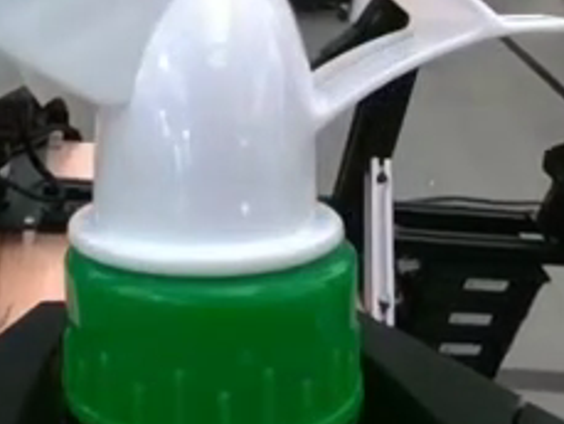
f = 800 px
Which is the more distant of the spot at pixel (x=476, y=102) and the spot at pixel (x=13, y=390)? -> spot at pixel (x=476, y=102)
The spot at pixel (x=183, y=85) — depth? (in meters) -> 0.07
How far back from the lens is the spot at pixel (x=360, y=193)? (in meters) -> 0.78
